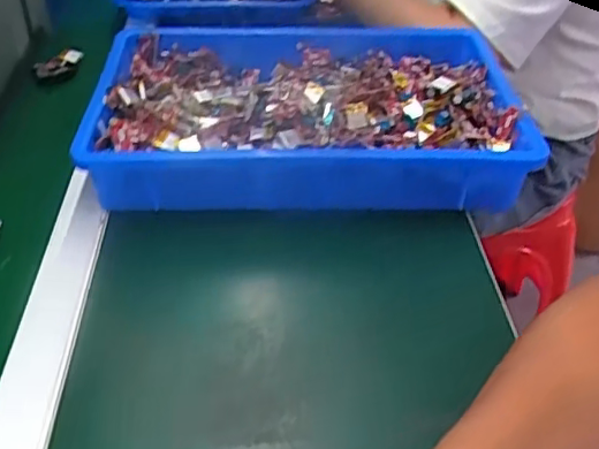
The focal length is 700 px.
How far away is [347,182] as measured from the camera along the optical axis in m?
0.56

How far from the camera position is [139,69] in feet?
2.13

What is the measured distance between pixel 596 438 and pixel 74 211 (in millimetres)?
399

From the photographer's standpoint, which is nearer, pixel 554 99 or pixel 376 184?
pixel 376 184

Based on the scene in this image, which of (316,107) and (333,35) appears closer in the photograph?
(316,107)

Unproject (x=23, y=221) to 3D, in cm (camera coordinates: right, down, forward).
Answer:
(-38.7, -0.4, 96.8)

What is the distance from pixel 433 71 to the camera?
65.8 cm

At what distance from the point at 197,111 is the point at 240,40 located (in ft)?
0.45

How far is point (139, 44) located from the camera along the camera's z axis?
68.7 centimetres

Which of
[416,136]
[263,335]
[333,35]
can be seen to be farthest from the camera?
[333,35]

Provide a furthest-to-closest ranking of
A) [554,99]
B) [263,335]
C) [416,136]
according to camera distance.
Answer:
[554,99] > [416,136] > [263,335]

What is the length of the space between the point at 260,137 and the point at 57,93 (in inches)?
13.37

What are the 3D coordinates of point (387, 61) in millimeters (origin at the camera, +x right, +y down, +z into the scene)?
(86, -160, 692)

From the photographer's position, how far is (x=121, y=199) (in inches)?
21.91

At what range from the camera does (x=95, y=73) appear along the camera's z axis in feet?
2.66

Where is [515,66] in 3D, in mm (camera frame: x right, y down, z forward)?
(238, -175, 782)

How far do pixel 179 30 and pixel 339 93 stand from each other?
193 mm

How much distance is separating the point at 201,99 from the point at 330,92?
0.389ft

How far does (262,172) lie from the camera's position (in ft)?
1.76

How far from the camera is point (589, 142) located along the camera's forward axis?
98.5 cm

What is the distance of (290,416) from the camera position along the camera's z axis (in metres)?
0.42

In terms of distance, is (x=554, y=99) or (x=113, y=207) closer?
(x=113, y=207)

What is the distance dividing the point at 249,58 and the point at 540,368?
43.9cm
